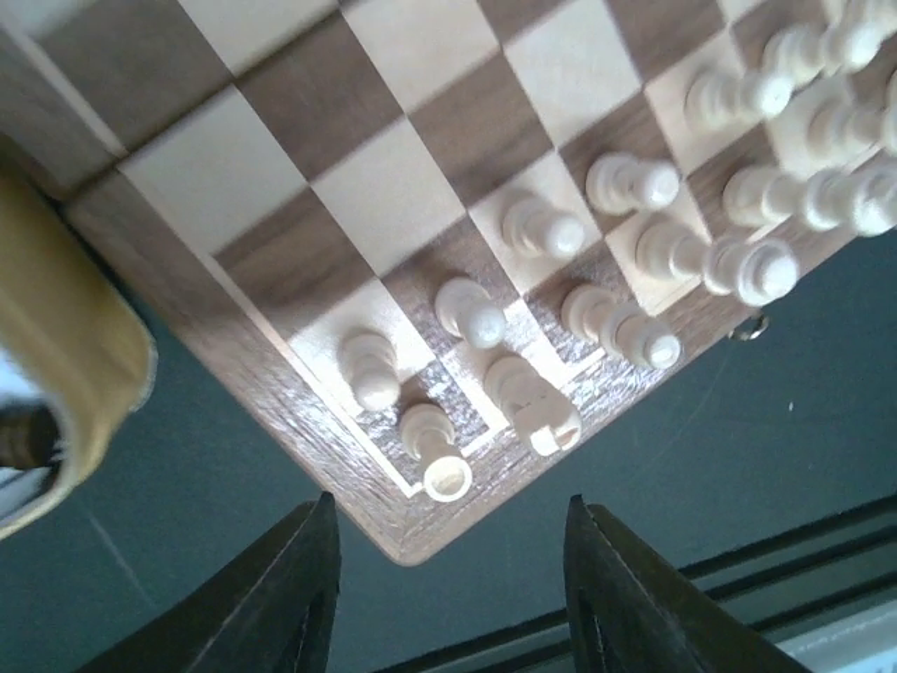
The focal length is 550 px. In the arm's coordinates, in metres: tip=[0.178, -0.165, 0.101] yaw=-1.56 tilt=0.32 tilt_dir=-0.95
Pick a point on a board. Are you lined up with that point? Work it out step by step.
Board: pixel (344, 175)
Spot straight below the gripper: (393, 391)
Error right in the picture: about -0.011 m
Error up in the picture: about 0.060 m
Picture right, in the arm's axes = (cos(yaw), sin(yaw)) = (cos(-1.56), sin(-1.56)) = (0.011, -1.000)
Picture up, in the arm's axes = (-sin(yaw), cos(yaw)) = (1.000, 0.011)
Move = error right * picture right + error up * picture up = -0.011 * (0.011, -1.000) + 0.060 * (1.000, 0.011) = (0.060, 0.012) m
New position = tip + move = (0.178, -0.165) + (0.060, 0.012) = (0.238, -0.153) m
Distance to move = sqrt(0.060^2 + 0.012^2) = 0.061 m
Lined up (within 0.02 m)? 0.061 >= 0.02, so no
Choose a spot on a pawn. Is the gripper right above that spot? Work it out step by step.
Pawn: pixel (624, 182)
Spot straight below the gripper: (393, 391)
Error right in the picture: about 0.061 m
Error up in the picture: about 0.058 m
Picture right, in the arm's axes = (cos(yaw), sin(yaw)) = (cos(-1.56), sin(-1.56)) = (0.011, -1.000)
Picture up, in the arm's axes = (-sin(yaw), cos(yaw)) = (1.000, 0.011)
Move = error right * picture right + error up * picture up = 0.061 * (0.011, -1.000) + 0.058 * (1.000, 0.011) = (0.059, -0.060) m
New position = tip + move = (0.178, -0.165) + (0.059, -0.060) = (0.237, -0.225) m
Distance to move = sqrt(0.059^2 + (-0.060)^2) = 0.084 m
Lined up (within 0.02 m)? 0.084 >= 0.02, so no
